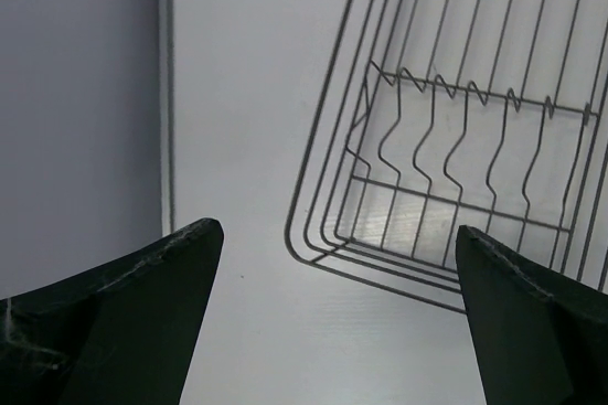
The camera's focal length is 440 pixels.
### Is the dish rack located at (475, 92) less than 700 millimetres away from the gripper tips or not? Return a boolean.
true

